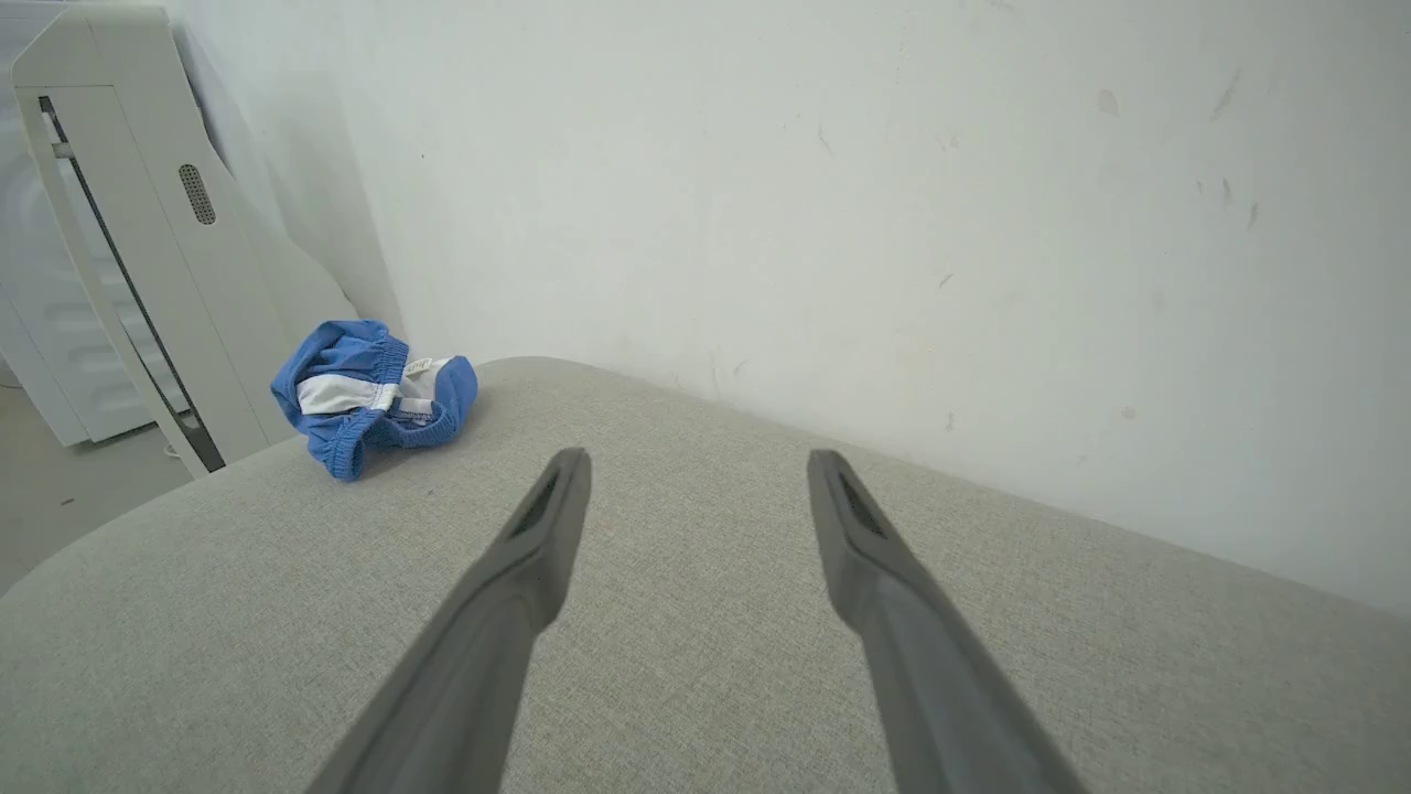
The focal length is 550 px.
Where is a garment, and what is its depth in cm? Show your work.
Position in the image: (365, 400)
Edges: (347, 321), (399, 446)
Apparent size = √((399 − 347)² + (446 − 321)²) = 135 px
Physical size ≈ 11.1 cm
Depth = focal length × physical size ÷ apparent size = 550 × 11.1 ÷ 135 = 45.2 cm
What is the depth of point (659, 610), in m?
0.274
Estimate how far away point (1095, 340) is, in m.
0.399
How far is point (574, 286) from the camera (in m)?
0.724
